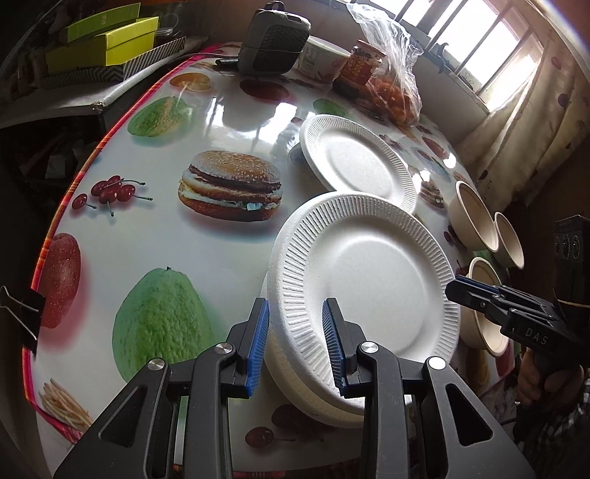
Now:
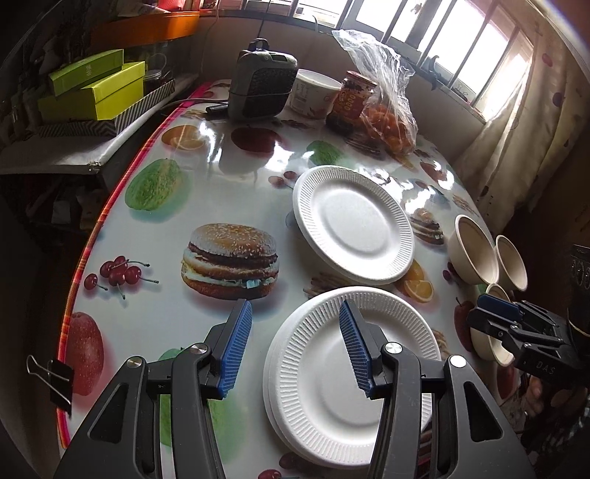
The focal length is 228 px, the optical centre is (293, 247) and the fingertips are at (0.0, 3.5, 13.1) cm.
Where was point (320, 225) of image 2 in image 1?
[326, 163]
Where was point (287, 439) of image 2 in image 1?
[284, 389]
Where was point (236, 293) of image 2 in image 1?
[235, 214]
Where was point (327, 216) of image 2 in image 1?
[333, 157]
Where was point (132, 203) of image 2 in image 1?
[135, 131]
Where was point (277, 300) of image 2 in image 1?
[278, 223]
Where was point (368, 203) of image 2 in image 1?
[372, 155]
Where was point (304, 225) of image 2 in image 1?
[311, 157]
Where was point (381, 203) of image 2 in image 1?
[385, 157]
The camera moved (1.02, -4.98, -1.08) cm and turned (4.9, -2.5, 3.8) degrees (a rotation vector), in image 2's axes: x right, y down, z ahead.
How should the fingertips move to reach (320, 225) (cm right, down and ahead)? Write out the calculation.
In image 1: (326, 163)
Lens distortion: too large to triangulate
Estimated depth ≈ 25.3 cm
Right of the camera = (x − centre x) × depth / focal length = (320 − 293) × 25.3 / 228 = 3.0 cm
Down from the camera = (y − centre y) × depth / focal length = (225 − 247) × 25.3 / 228 = -2.4 cm
From the fingertips = (right, down, depth) − fingertips = (3.0, -2.4, 25.3) − (0.0, 3.5, 13.1) = (3.0, -5.9, 12.2) cm
Between the fingers? no
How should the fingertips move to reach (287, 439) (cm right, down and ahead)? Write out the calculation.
In image 1: (284, 389)
Lens distortion: too large to triangulate
Estimated depth ≈ 12.9 cm
Right of the camera ≈ -0.5 cm
Down from the camera ≈ 14.9 cm
From the fingertips = (right, down, depth) − fingertips = (-0.5, 14.9, 12.9) − (0.0, 3.5, 13.1) = (-0.5, 11.4, -0.2) cm
Between the fingers? no
